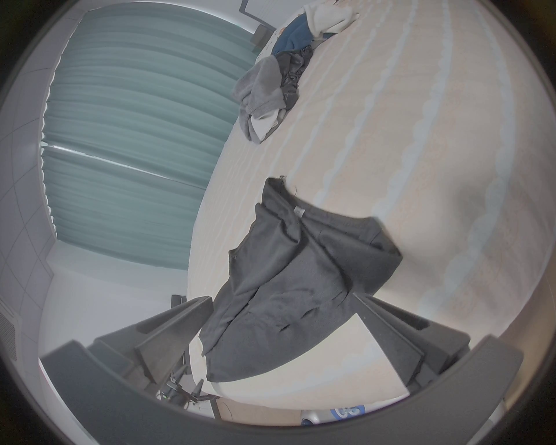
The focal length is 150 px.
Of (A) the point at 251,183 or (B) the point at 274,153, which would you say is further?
(A) the point at 251,183

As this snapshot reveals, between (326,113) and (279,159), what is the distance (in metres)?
0.122

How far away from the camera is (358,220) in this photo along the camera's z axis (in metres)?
0.129

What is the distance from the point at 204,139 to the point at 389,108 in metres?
1.631

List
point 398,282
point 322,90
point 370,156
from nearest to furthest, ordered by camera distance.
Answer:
1. point 398,282
2. point 370,156
3. point 322,90

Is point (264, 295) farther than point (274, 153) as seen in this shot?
No

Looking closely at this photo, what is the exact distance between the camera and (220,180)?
0.755 metres

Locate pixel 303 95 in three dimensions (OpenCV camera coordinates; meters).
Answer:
(0.057, -0.278, 0.266)

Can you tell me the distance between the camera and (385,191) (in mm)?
114

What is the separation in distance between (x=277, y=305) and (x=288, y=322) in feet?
0.082

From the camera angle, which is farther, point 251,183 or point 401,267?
point 251,183

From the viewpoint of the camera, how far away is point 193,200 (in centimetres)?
166.8

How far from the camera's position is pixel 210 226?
68.2cm

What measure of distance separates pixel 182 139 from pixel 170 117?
0.810ft

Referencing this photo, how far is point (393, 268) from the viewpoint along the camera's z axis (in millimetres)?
92

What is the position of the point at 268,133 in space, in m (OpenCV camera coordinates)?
(-0.023, -0.225, 0.343)

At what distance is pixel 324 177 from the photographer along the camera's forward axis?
0.177 m

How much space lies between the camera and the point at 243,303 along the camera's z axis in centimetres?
24.4

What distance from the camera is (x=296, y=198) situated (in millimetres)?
210

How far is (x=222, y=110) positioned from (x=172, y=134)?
1.786 feet

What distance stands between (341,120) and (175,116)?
1.613 m

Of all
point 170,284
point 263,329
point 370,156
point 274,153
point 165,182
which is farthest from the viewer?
point 170,284

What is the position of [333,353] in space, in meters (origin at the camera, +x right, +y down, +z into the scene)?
(0.053, 0.123, 0.109)
